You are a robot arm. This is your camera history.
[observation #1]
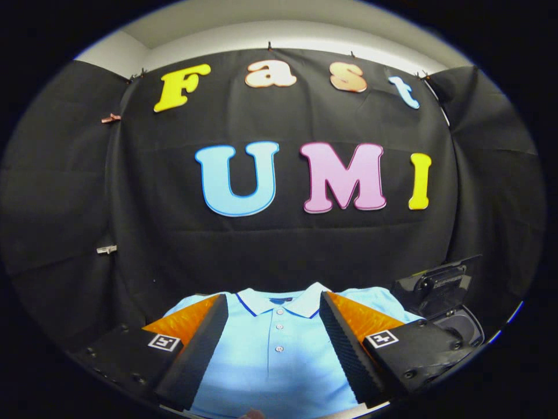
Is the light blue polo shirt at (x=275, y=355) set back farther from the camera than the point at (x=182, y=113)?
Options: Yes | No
No
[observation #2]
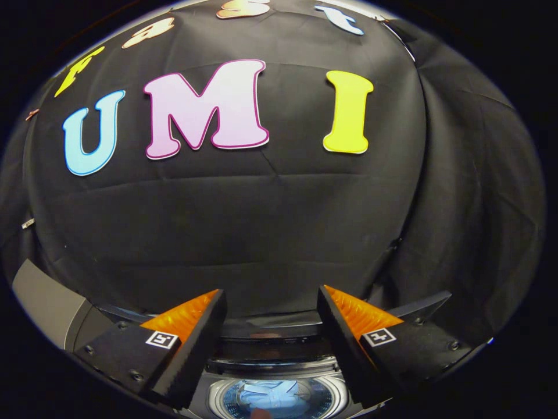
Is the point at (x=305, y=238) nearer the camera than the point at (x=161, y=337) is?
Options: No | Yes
No
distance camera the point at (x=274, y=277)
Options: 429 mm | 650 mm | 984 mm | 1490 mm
650 mm
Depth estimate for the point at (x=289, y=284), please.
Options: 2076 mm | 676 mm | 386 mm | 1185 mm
676 mm
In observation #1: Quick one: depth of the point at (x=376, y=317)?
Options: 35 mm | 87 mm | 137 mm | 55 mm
87 mm
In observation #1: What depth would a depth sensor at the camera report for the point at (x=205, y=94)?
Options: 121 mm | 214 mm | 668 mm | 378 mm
668 mm
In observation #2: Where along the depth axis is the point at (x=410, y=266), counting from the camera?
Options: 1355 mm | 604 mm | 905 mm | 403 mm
604 mm
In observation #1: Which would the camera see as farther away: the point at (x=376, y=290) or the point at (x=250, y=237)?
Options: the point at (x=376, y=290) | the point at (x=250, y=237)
the point at (x=250, y=237)
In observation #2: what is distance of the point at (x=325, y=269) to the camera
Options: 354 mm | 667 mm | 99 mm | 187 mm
667 mm
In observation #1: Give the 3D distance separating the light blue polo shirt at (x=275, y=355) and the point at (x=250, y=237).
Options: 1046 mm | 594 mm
594 mm
